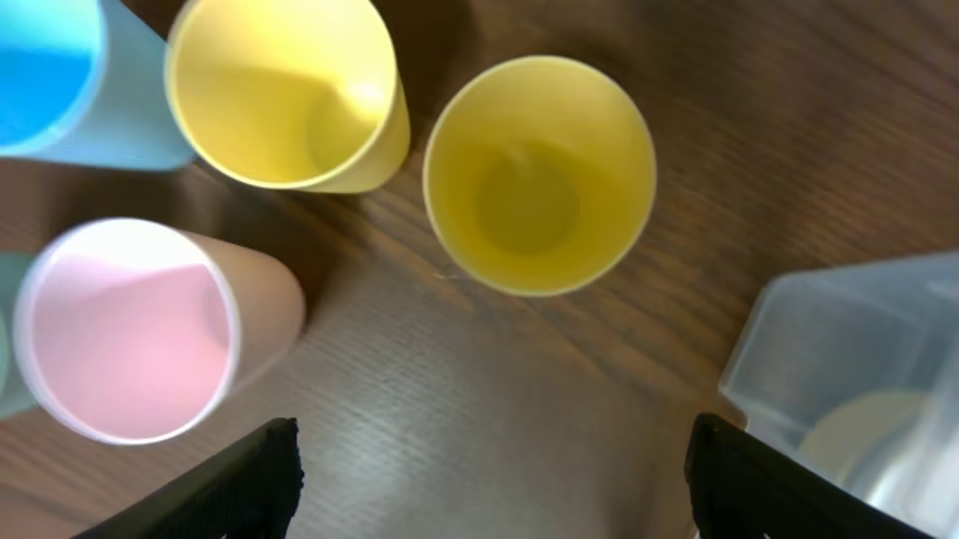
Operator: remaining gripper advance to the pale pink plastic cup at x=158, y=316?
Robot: 12 cm
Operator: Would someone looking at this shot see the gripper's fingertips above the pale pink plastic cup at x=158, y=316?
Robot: No
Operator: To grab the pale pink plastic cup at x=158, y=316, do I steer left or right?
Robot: Left
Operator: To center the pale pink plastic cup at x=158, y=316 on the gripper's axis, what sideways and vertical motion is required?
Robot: 15 cm to the left, 4 cm down
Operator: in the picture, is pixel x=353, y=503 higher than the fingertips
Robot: No
